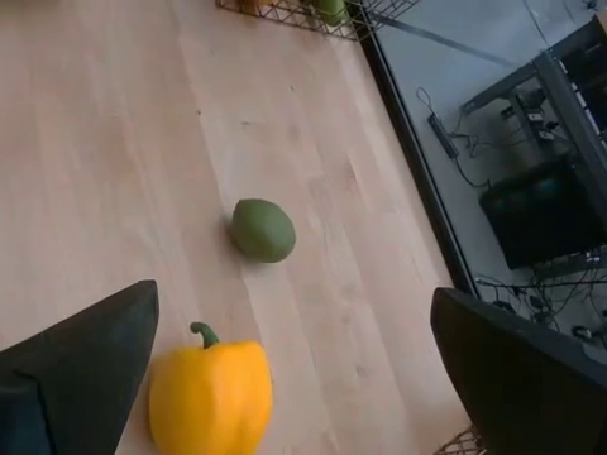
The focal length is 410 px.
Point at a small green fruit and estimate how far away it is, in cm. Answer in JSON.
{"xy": [263, 233], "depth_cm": 33.5}
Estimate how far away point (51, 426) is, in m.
0.062
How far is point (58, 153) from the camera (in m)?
0.304
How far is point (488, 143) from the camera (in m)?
2.705
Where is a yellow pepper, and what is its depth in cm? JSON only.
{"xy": [210, 387], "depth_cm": 23.6}
